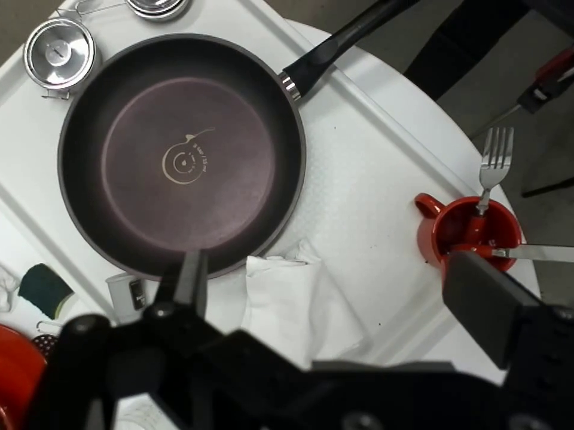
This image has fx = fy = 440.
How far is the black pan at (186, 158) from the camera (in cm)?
58.4
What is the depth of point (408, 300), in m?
0.559
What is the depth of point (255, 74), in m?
0.566
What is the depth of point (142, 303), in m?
0.583
